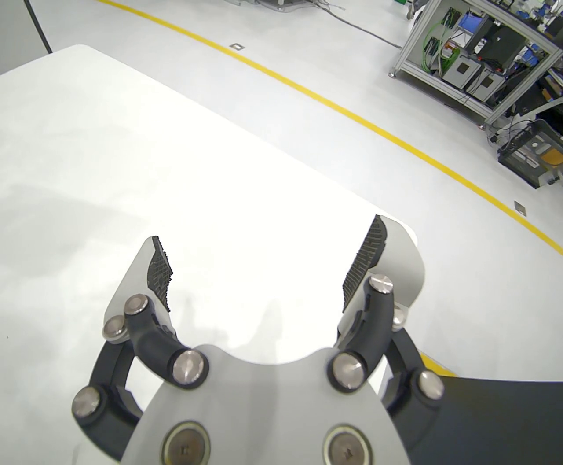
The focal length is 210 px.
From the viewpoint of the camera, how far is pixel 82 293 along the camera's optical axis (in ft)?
0.87

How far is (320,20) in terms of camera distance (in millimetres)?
2763

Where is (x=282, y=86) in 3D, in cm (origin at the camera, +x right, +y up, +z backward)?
(9.8, 122.7, -179.7)

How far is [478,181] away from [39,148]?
2.47 metres

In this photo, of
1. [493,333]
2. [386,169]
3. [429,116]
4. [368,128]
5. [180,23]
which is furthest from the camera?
[180,23]

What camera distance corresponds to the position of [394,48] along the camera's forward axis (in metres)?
2.72

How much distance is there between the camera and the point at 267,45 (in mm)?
2136

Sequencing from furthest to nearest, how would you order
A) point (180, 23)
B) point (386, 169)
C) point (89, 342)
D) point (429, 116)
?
point (180, 23), point (429, 116), point (386, 169), point (89, 342)

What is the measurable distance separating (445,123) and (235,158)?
2525mm

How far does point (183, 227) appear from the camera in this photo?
33.1 cm

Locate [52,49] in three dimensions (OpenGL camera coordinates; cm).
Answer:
(-196.3, 161.3, -169.0)

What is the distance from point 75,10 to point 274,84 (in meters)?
2.61

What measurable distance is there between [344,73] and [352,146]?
3.677ft

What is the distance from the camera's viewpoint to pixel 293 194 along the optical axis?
0.39 m

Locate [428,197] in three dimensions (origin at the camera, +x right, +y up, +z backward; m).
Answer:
(1.094, 0.211, -1.417)

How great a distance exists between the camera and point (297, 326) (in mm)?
286

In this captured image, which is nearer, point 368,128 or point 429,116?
point 368,128

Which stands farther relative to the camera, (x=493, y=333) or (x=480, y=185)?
(x=480, y=185)

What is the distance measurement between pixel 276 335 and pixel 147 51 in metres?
2.57

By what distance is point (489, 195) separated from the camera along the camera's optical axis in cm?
154.7

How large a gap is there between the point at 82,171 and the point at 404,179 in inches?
67.36

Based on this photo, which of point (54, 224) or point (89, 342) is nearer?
point (89, 342)

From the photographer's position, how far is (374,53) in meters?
2.49
